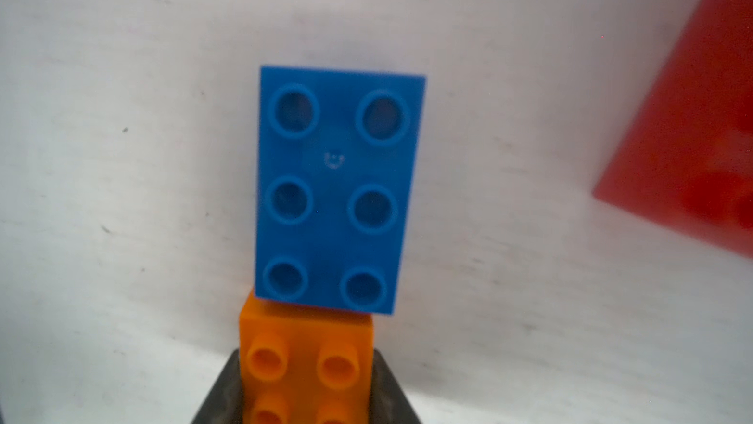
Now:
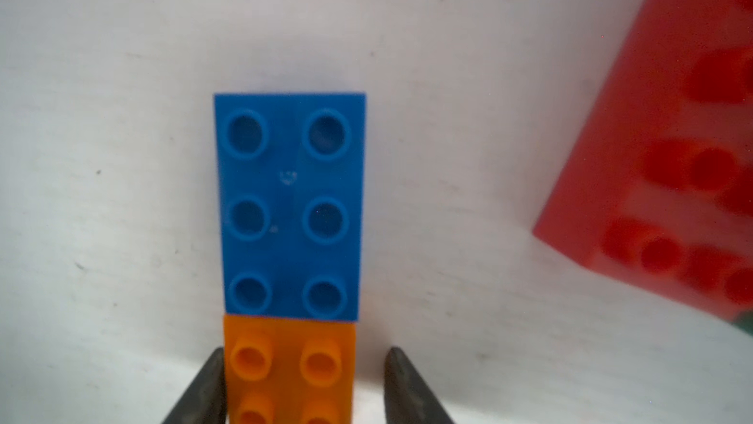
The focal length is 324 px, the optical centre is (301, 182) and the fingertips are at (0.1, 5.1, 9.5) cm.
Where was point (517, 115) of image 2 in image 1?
[583, 64]
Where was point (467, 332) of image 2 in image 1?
[513, 301]
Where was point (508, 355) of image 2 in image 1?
[556, 326]
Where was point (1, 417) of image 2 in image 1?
[28, 382]
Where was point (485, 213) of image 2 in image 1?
[540, 174]
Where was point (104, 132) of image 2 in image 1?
[131, 87]
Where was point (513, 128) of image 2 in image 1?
[577, 79]
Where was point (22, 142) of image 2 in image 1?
[45, 98]
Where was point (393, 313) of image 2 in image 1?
[436, 280]
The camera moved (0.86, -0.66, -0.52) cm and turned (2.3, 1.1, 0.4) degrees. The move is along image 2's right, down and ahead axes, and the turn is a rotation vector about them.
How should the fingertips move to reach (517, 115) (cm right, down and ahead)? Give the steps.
In image 1: (583, 64)
Lens distortion: small
With the camera's turn undone = (583, 64) rotated by (-2.3, -1.1, -0.4) degrees = (568, 78)
Disparity in x = 568 - 517 = 51 px
Pixels from centre = 568 - 301 = 267 px
Depth = (focal length * move right - pixels from centre * move ahead) / disparity = (324 * 0.86 - 267 * (-0.52)) / 51 = (278.64 - (-138.84)) / 51 = 417.48 / 51 = 8.2 cm
Right of the camera = (x - centre x) * depth / focal length = (517 - 301) * 8.2 / 324 = 5.5 cm
Down from the camera = (y - centre y) * depth / focal length = (115 - 182) * 8.2 / 324 = -1.7 cm
Offset = (right, down, depth) - fingertips = (5.5, -1.7, 8.2) - (0.1, 5.1, 9.5) = (5.4, -6.8, -1.3) cm
Between the fingers? no
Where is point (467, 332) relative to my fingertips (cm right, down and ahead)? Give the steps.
In image 1: (513, 301)
Lens distortion: small
With the camera's turn undone = (513, 301) rotated by (-2.3, -1.1, -0.4) degrees = (508, 313)
Disparity in x = 508 - 467 = 41 px
Pixels from centre = 508 - 301 = 207 px
Depth = (focal length * move right - pixels from centre * move ahead) / disparity = (324 * 0.86 - 207 * (-0.52)) / 41 = (278.64 - (-107.64)) / 41 = 386.28 / 41 = 9.4 cm
Right of the camera ≈ 4.8 cm
Down from the camera ≈ 4.1 cm
Offset = (right, down, depth) - fingertips = (4.8, 4.1, 9.4) - (0.1, 5.1, 9.5) = (4.7, -1.0, -0.1) cm
Between the fingers? maybe
